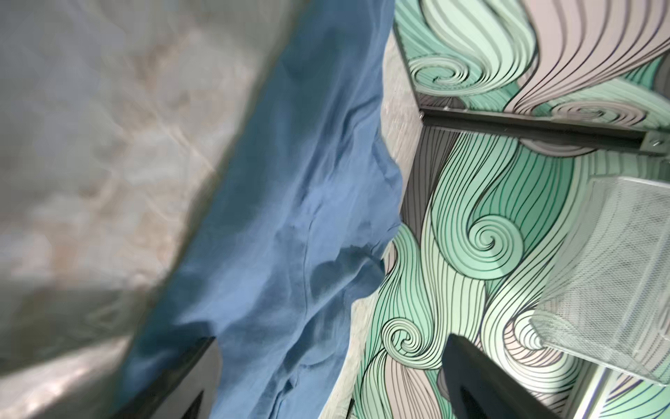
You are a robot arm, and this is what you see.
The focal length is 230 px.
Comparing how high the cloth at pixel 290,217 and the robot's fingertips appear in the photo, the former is higher.
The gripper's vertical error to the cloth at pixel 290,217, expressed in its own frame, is 3cm up.
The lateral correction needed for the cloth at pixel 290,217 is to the left.
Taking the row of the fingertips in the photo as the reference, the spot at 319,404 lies below it.
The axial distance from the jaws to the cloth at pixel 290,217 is 5cm.
